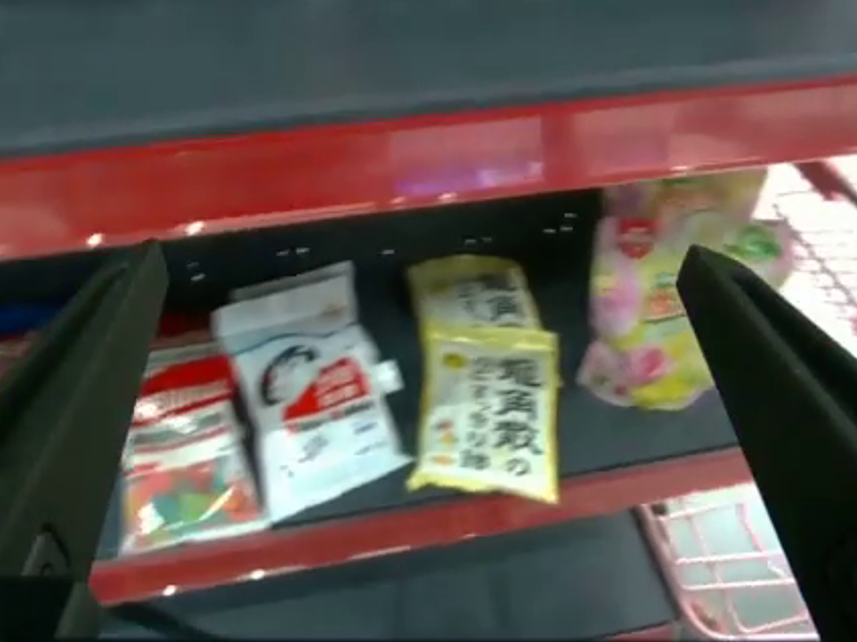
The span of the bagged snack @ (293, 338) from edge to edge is 4.8 inches.
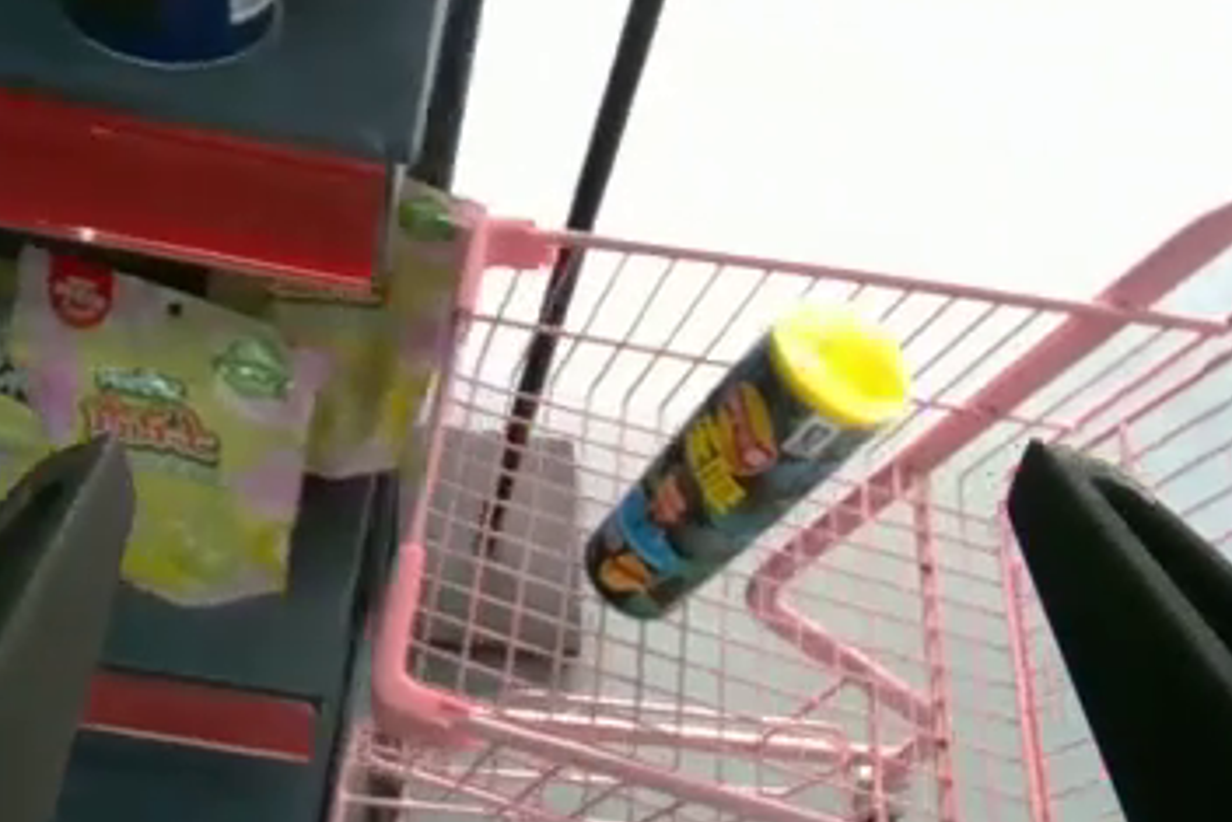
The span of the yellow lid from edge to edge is 2.5 inches.
